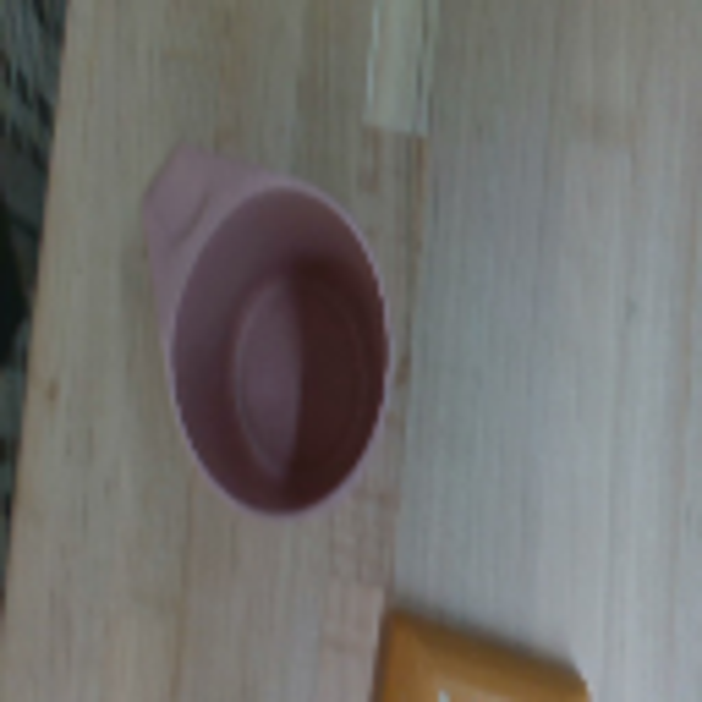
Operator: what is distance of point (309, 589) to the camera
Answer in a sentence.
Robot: From the viewpoint of this photo, point (309, 589) is 32.6 centimetres away.
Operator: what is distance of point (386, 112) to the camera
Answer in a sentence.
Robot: From the viewpoint of this photo, point (386, 112) is 33.7 centimetres away.
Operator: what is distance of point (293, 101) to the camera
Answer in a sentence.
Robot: From the viewpoint of this photo, point (293, 101) is 33.7 centimetres away.
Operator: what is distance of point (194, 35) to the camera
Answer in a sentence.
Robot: From the viewpoint of this photo, point (194, 35) is 34.1 centimetres away.
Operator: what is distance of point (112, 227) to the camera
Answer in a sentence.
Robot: From the viewpoint of this photo, point (112, 227) is 33.9 centimetres away.
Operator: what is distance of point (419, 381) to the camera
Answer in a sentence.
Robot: From the viewpoint of this photo, point (419, 381) is 33.0 centimetres away.
